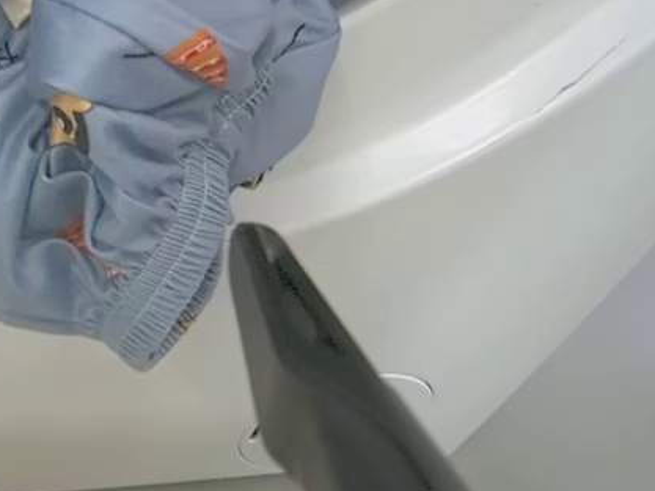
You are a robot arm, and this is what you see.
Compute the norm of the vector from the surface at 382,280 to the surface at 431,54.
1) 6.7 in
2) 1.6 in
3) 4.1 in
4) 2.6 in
3)
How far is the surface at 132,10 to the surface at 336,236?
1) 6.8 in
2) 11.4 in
1)
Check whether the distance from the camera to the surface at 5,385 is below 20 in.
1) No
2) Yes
2)
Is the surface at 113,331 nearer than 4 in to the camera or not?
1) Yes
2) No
2)
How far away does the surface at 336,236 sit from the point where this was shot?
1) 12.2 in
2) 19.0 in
1)
